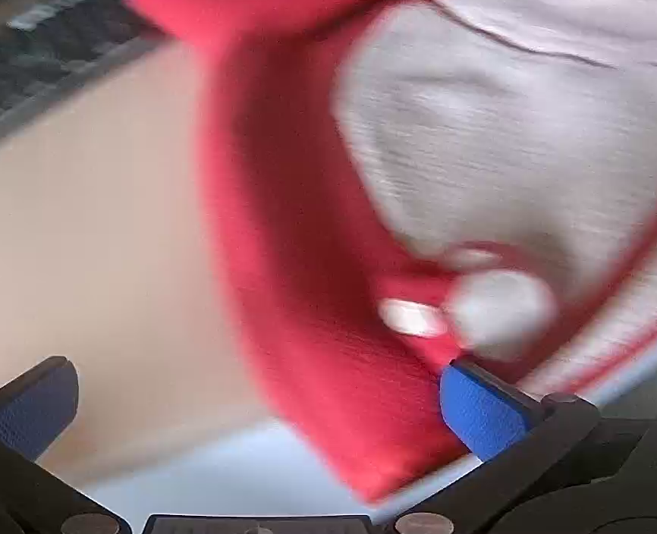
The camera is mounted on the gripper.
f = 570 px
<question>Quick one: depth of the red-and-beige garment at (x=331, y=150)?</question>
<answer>Its depth is about 250 mm.</answer>
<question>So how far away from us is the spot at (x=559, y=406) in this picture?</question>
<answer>Depth: 100 mm.</answer>
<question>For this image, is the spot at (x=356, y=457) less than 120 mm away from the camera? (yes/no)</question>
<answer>no</answer>
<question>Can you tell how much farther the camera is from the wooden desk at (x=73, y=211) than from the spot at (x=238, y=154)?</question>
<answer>About 42 mm further away.</answer>
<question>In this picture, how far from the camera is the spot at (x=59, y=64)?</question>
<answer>Roughly 364 mm.</answer>
